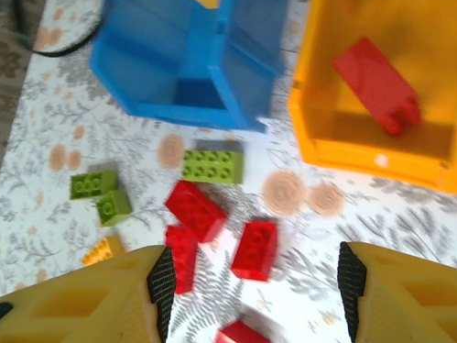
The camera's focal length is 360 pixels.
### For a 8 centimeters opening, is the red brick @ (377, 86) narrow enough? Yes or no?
yes

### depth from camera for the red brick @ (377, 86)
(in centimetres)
24.5

